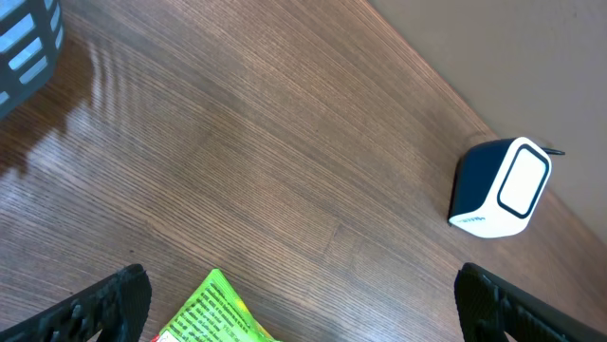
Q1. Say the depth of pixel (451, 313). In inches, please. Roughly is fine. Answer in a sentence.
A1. It's roughly 15 inches from the lens.

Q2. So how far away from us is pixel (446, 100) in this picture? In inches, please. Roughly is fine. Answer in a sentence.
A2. Pixel (446, 100) sits about 18 inches away.

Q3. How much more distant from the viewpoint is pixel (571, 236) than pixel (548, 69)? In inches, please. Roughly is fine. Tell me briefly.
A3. Around 7 inches, I think.

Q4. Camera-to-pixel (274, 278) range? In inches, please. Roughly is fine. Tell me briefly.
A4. Estimated at 11 inches.

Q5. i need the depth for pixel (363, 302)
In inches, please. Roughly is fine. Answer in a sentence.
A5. I'd say 13 inches.

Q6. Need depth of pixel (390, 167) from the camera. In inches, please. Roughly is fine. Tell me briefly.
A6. Roughly 15 inches.

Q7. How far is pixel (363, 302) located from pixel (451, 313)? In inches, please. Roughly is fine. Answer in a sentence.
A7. I'd say 6 inches.

